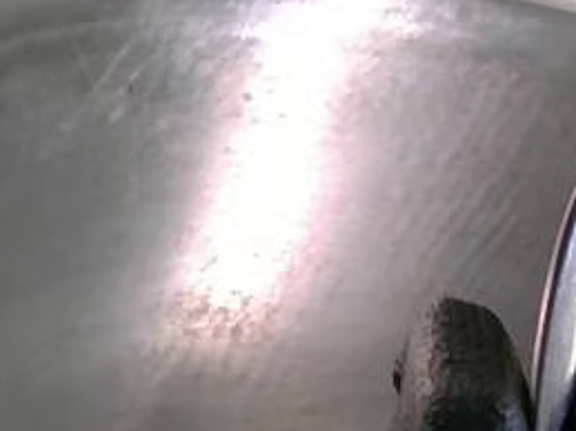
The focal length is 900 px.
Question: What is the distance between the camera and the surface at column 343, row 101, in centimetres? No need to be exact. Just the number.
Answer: 16

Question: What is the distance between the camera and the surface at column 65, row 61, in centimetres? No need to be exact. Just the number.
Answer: 12

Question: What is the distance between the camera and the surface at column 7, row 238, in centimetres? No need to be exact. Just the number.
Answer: 13

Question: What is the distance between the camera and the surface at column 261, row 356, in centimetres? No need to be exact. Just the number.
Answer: 17

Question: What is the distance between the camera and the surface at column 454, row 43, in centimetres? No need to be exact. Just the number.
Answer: 16

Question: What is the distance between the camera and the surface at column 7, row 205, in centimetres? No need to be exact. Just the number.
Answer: 12

